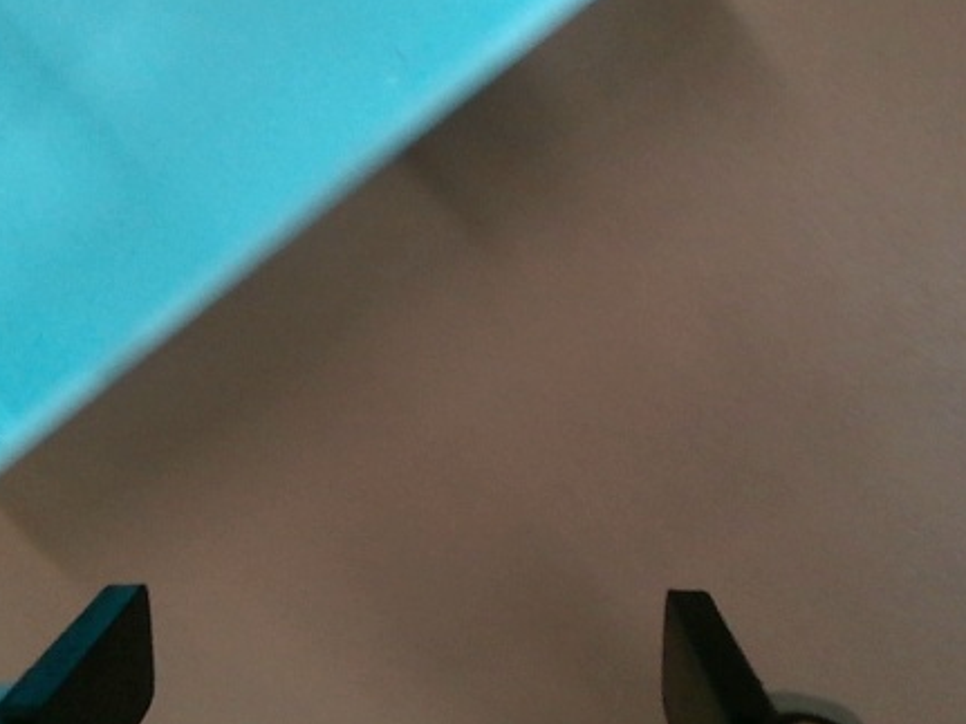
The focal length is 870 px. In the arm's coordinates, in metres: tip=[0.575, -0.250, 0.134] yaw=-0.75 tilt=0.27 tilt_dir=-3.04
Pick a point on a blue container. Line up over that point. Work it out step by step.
Blue container: pixel (68, 54)
Where the gripper would land: (505, 376)
Gap right in the image ~ -0.148 m
Gap up in the image ~ 0.107 m
Image right, in the arm's axes = (cos(yaw), sin(yaw)) = (cos(-0.75), sin(-0.75)) = (0.732, -0.682)
Image up, in the arm's axes = (-sin(yaw), cos(yaw)) = (0.682, 0.732)
Move = gap right * image right + gap up * image up = -0.148 * (0.732, -0.682) + 0.107 * (0.682, 0.732) = (-0.035, 0.179) m
Goal = tip + move = (0.575, -0.250) + (-0.035, 0.179) = (0.540, -0.071) m
Length of the move = sqrt((-0.035)**2 + 0.179**2) = 0.182 m
Lined up before moving (within 0.02 m)? 0.182 >= 0.02, so no
